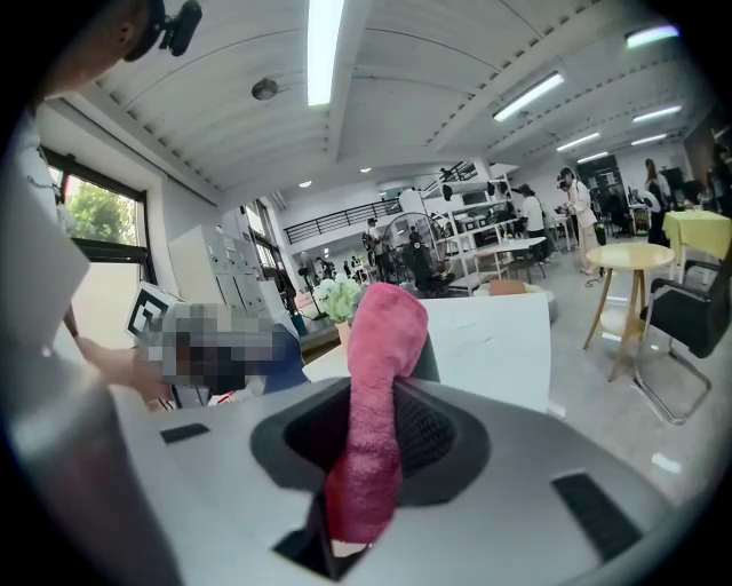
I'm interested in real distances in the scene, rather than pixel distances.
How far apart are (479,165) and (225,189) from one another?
515.0 centimetres

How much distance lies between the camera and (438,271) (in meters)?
2.665

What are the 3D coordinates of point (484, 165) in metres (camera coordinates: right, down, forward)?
(2.599, -2.929, 3.084)

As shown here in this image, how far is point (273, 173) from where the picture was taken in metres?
2.133

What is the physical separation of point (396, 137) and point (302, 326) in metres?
3.705

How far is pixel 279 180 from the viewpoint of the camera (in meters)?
2.206

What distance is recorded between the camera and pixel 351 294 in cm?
60.5

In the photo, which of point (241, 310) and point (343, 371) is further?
point (241, 310)

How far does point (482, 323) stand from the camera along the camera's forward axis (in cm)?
51.0

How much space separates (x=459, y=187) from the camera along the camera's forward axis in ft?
8.126

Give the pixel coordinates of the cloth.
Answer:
(373, 422)

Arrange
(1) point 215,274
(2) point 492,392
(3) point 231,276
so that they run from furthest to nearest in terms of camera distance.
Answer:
1. (3) point 231,276
2. (1) point 215,274
3. (2) point 492,392

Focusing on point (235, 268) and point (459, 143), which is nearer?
point (235, 268)

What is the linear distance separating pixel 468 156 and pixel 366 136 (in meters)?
2.459

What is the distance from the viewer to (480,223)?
276.9 cm

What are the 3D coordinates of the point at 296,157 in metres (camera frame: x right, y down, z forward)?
(-1.152, -2.027, 2.114)

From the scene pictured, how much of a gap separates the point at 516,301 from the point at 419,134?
333.2 centimetres

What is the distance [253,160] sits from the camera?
5.679ft
